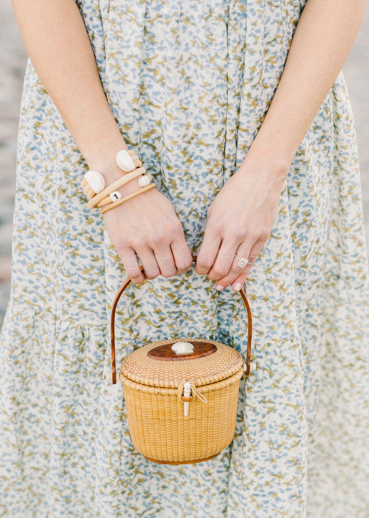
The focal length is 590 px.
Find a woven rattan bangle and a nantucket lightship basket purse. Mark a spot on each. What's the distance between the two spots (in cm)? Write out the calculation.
Woven rattan bangle: at (115, 186), depth ~ 57.6 cm
Nantucket lightship basket purse: at (182, 394), depth ~ 57.0 cm
Offset in the image plane ~ 21.3 cm
Depth offset = 57.6 - 57.0 = 0.6 cm
Straight-line distance = sqrt(offset in the image plane**2 + depth offset**2) = sqrt(21.3**2 + 0.6**2) = 21.3 cm
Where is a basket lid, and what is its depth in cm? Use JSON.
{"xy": [181, 363], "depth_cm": 59.7}
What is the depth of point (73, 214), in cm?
64.8
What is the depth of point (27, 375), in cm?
75.2
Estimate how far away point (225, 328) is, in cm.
69.7
